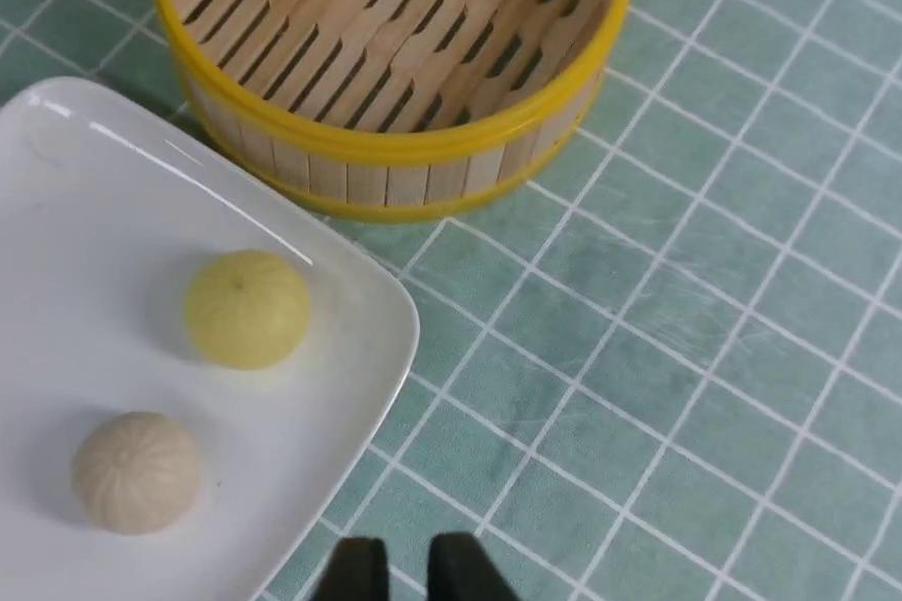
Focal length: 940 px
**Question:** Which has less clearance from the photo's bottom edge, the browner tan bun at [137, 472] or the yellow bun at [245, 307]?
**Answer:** The browner tan bun.

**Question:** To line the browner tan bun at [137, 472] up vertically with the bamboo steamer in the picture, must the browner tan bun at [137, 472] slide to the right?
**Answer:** Yes.

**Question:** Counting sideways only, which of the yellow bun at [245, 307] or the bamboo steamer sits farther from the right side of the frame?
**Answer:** The yellow bun.

